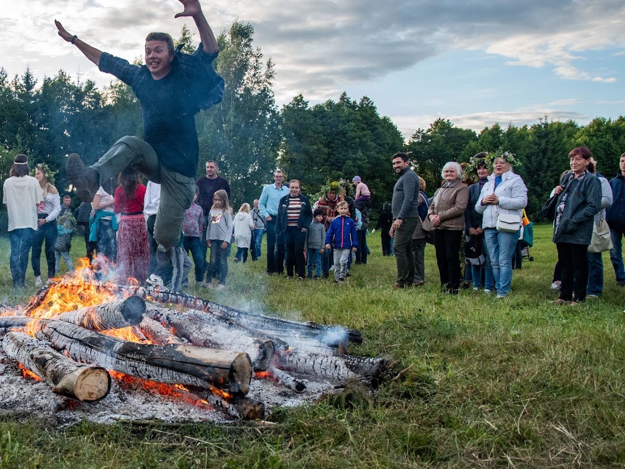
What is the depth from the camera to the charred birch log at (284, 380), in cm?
406.6
